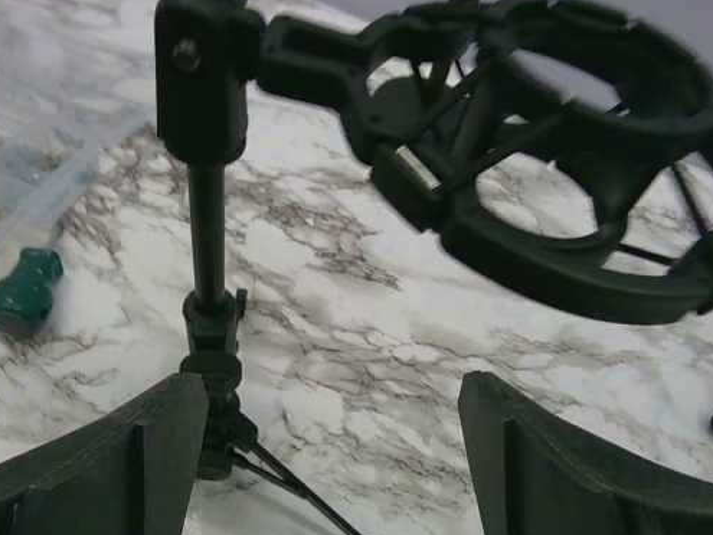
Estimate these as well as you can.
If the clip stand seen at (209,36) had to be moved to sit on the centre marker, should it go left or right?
Right

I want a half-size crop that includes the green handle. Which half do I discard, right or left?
Right

